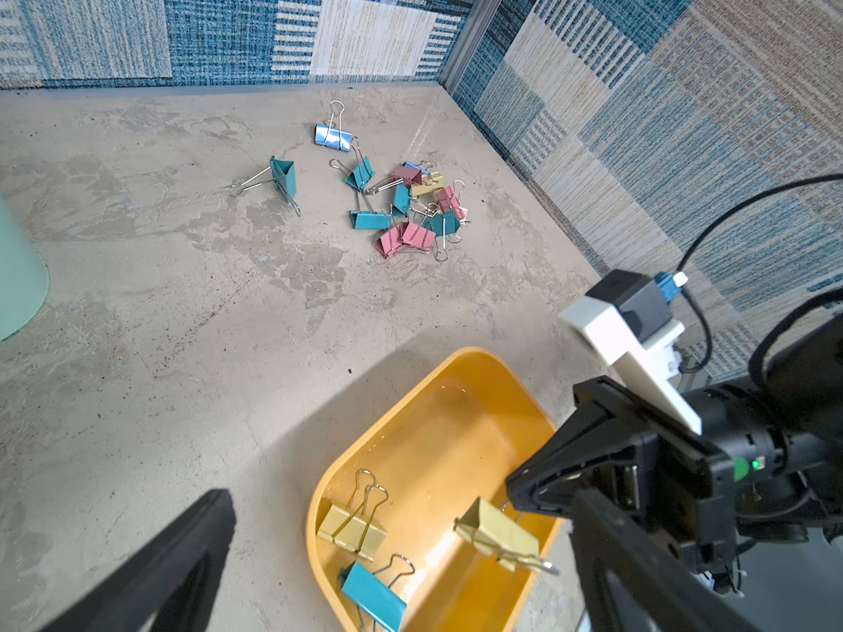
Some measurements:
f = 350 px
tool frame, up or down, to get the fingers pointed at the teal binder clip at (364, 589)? Down
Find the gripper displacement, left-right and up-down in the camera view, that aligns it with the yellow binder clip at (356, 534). Left by 4.0 cm and down by 19.7 cm
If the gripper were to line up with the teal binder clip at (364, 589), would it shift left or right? Left
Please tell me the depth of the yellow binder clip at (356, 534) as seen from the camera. 28.7 cm
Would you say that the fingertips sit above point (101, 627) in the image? Yes
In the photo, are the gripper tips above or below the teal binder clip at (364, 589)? Above
